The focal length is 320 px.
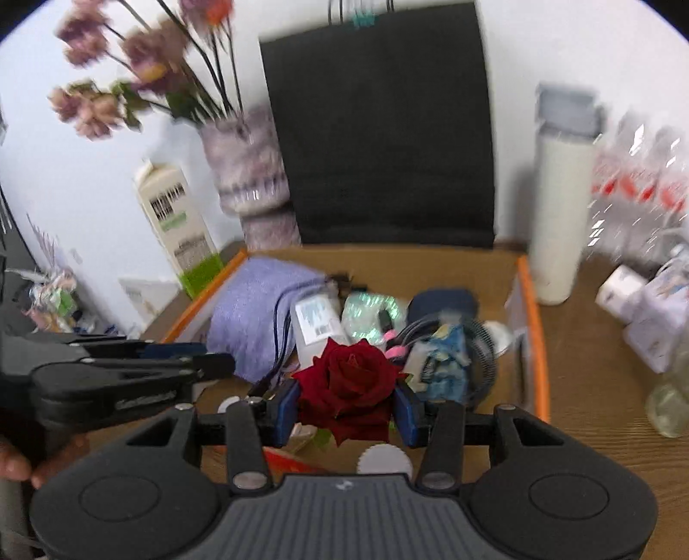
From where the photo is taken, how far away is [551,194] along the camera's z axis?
0.244 meters

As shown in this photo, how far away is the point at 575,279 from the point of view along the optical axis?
12.97 inches

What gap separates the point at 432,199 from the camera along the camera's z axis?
1.087 feet

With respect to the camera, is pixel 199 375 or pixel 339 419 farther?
pixel 199 375

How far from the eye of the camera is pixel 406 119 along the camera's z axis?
0.922 ft

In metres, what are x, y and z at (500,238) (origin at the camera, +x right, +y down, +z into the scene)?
(0.235, -0.110, 0.439)

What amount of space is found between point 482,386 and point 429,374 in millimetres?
43

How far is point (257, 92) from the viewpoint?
0.353 metres

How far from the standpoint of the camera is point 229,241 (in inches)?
23.94

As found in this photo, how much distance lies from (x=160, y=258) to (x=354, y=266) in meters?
0.733

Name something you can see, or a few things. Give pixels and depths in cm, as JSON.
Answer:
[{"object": "red rose", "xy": [349, 383], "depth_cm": 12.5}]

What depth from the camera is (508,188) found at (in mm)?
384

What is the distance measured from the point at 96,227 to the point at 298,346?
3.551 feet

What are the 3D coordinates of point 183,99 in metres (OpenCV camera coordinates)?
(-0.219, -0.285, 0.321)

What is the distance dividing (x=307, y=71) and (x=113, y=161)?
67.4 cm

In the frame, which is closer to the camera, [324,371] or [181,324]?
[324,371]

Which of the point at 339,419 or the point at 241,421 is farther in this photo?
the point at 339,419

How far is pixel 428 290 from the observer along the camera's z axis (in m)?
0.325
